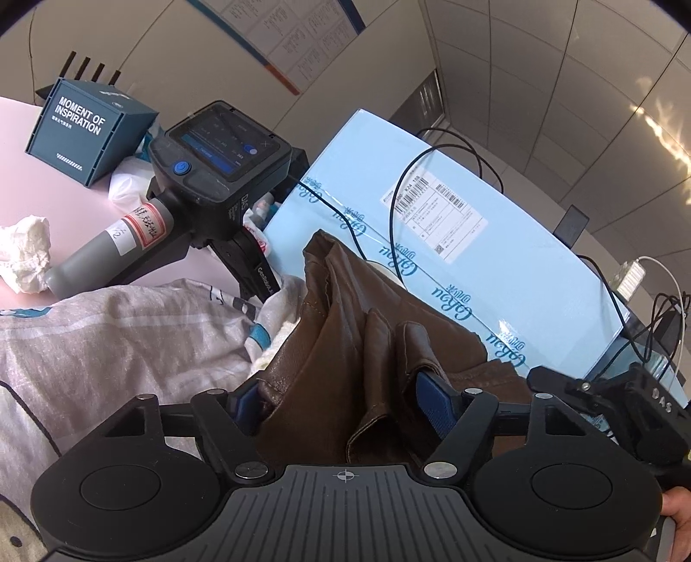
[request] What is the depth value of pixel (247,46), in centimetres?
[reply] 132.8
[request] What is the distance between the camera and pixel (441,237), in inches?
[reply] 15.0
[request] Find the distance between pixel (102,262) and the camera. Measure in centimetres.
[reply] 15.0
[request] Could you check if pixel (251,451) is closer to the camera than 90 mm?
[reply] yes
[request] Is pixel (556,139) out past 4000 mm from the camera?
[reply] no
